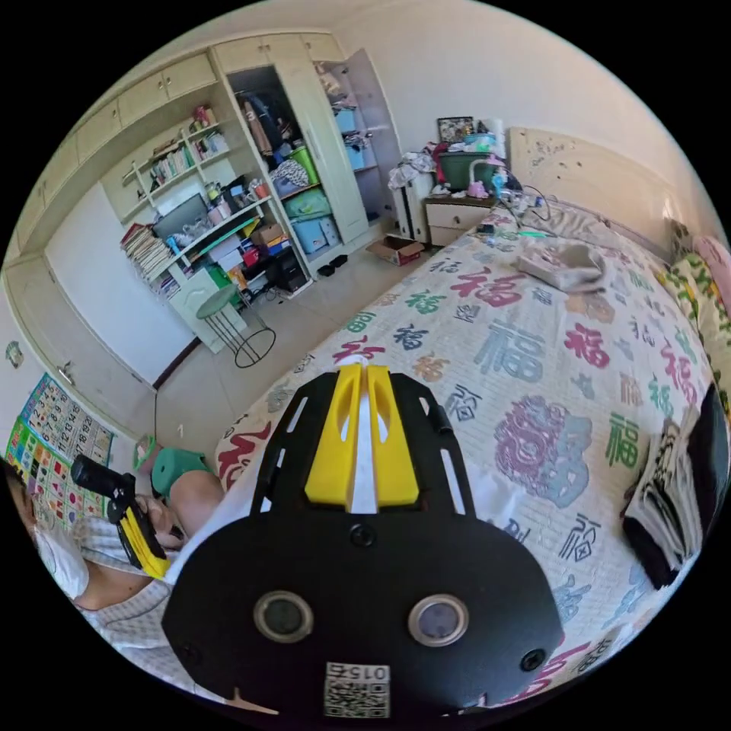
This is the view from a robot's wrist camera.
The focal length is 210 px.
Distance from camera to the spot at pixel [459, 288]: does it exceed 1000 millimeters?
No.
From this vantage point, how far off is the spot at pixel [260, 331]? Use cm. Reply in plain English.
The camera sees the spot at pixel [260, 331] at a depth of 154.2 centimeters.
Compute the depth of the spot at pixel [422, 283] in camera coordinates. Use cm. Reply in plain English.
The z-distance from the camera to the spot at pixel [422, 283] is 59.2 centimeters.
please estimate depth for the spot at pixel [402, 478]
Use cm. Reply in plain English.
The depth of the spot at pixel [402, 478] is 6.3 centimeters.
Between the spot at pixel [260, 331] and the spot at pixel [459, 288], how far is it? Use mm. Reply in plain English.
The Euclidean distance from the spot at pixel [459, 288] to the spot at pixel [260, 331] measures 1484 millimeters.
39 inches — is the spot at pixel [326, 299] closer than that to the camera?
No.
